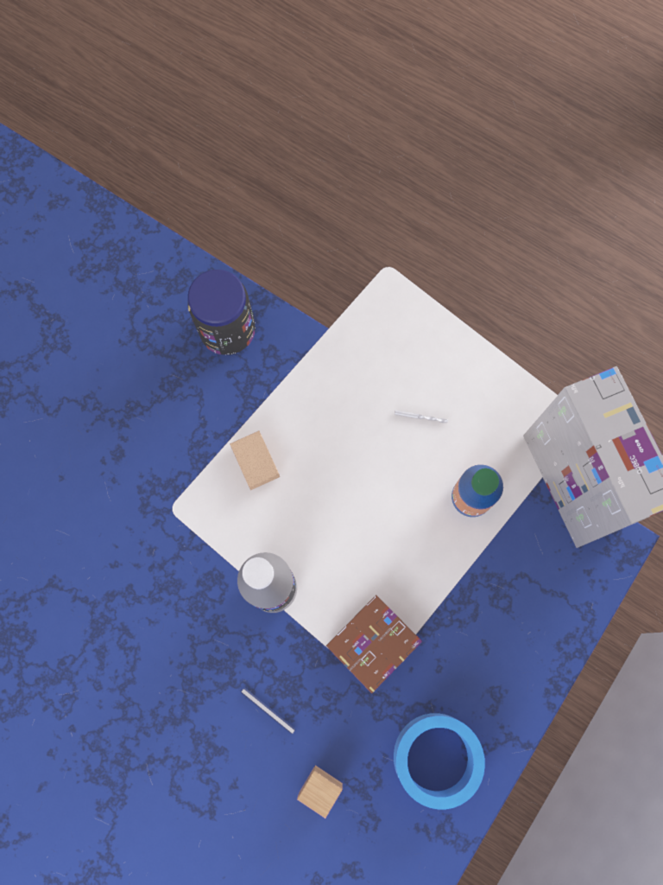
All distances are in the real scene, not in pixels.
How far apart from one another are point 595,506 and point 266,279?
108.6 cm

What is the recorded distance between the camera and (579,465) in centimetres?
100.3

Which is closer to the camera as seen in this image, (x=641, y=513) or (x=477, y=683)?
(x=641, y=513)

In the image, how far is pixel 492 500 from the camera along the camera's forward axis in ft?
3.492

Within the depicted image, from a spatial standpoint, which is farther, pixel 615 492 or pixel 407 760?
pixel 407 760

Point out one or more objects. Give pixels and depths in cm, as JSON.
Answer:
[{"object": "box", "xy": [255, 460], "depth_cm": 114.1}, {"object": "block", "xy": [319, 792], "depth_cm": 102.5}]

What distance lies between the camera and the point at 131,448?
1.167 meters

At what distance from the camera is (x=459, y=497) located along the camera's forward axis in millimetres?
1089

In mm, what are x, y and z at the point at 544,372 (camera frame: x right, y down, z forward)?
(438, -143, 1864)

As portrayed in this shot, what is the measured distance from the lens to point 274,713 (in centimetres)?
108.6

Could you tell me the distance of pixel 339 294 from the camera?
6.249 feet

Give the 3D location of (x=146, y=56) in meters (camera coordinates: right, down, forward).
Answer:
(-0.417, -0.867, 2.035)

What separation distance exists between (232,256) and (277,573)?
1.117m

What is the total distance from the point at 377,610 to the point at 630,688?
74.2 centimetres

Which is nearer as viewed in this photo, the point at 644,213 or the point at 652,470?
the point at 652,470

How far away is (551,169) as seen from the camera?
196.7 centimetres

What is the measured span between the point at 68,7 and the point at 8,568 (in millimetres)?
1493

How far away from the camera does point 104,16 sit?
6.754 feet
